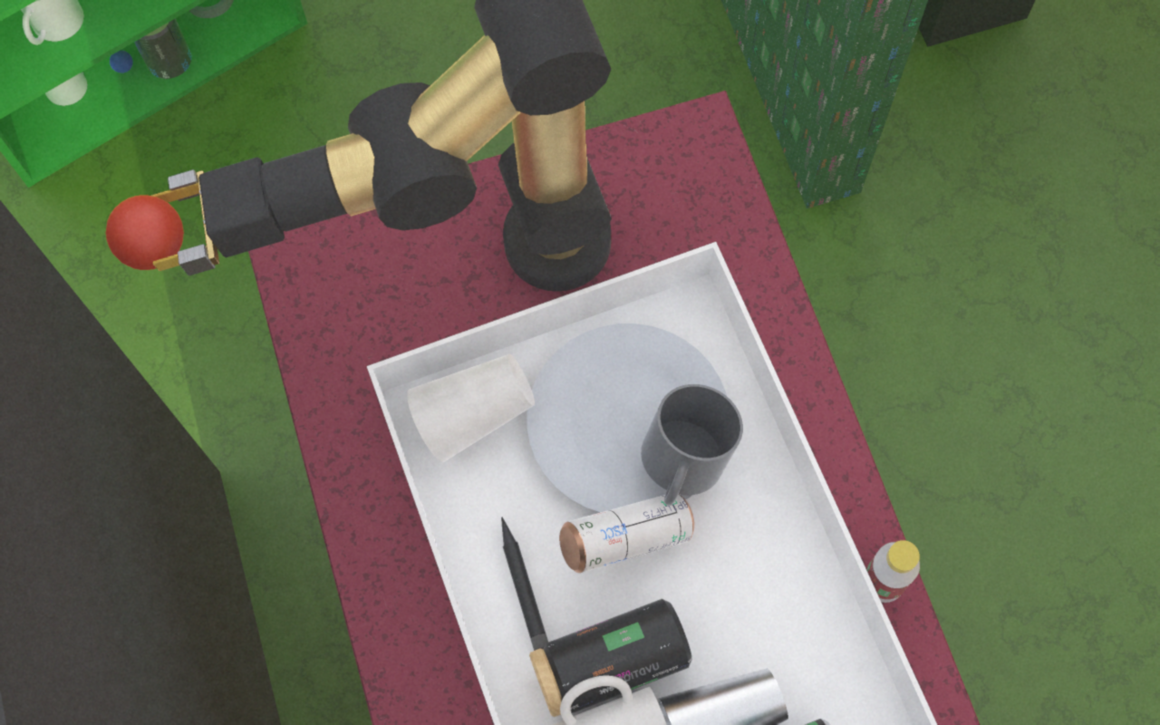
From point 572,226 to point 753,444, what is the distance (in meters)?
0.309

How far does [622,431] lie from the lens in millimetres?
1664

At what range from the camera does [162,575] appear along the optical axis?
1.819 m

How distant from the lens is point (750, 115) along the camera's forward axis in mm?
2713

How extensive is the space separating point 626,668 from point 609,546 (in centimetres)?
12.1

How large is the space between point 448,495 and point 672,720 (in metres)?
0.348

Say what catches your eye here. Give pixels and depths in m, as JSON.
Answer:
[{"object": "mug", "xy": [613, 710], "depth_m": 1.503}, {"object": "plate", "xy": [608, 410], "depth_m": 1.673}]

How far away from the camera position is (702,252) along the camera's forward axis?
166.7cm

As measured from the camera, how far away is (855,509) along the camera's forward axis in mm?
1637

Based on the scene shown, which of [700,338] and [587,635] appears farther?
[700,338]

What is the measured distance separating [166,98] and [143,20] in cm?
21.0

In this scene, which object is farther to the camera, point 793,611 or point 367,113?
point 793,611

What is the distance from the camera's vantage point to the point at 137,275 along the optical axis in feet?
8.590

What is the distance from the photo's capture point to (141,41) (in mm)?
2621

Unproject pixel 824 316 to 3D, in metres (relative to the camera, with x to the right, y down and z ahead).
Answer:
(0.411, -0.077, 2.575)

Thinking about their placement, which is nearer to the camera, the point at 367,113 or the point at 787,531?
the point at 367,113

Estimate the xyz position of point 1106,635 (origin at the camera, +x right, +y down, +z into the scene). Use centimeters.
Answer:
(81.7, 42.5, 238.0)

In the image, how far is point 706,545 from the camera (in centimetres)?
162.2
